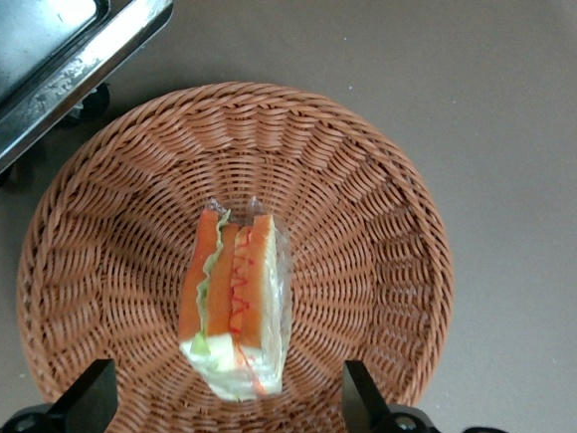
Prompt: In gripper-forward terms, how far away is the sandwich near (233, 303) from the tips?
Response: 3.5 cm

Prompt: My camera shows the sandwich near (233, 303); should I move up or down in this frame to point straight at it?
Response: up

